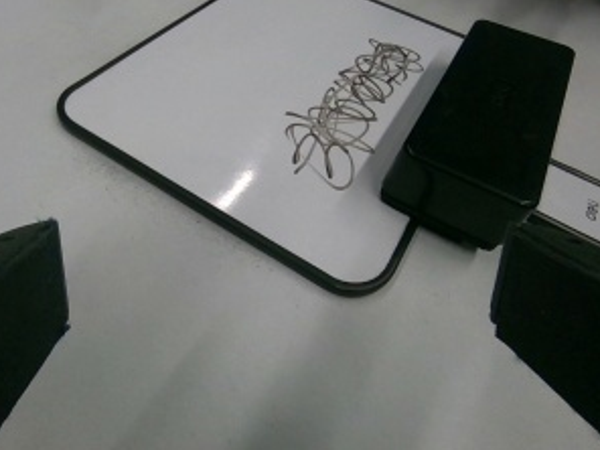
The black whiteboard eraser at pixel (465, 177) doesn't move. Which way, right or left, does the scribble at pixel (333, 128) need to travel in the image to reach it? right
Is the black whiteboard eraser at pixel (465, 177) too wide for a parallel gripper with a 0.08 m stroke? Answer yes or no. no
